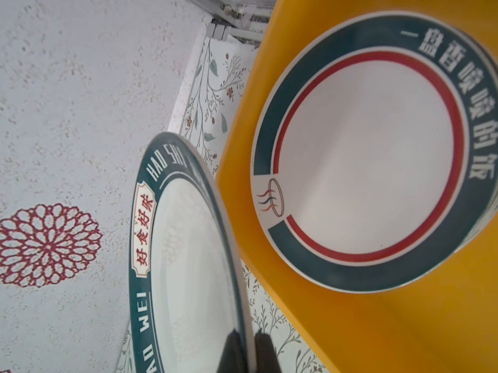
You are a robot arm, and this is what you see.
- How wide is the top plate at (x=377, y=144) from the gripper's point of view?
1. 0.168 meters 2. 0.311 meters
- 1. 0.168 meters
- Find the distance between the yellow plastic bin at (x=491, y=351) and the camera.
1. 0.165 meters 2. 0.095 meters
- 1. 0.165 meters
